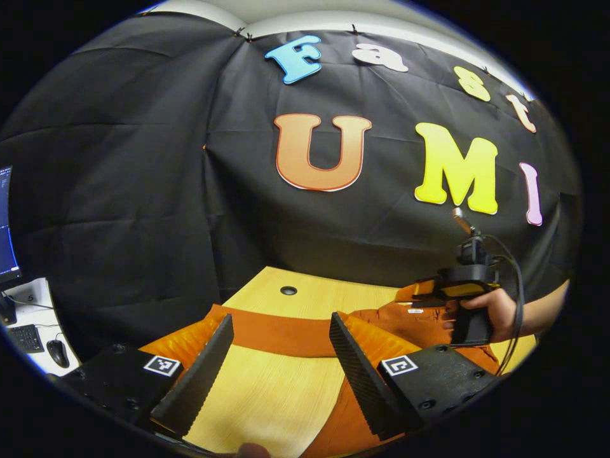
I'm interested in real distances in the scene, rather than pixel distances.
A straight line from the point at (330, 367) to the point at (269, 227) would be 527 millimeters long.
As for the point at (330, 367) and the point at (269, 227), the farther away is the point at (269, 227).
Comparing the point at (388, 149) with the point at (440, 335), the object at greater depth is the point at (388, 149).
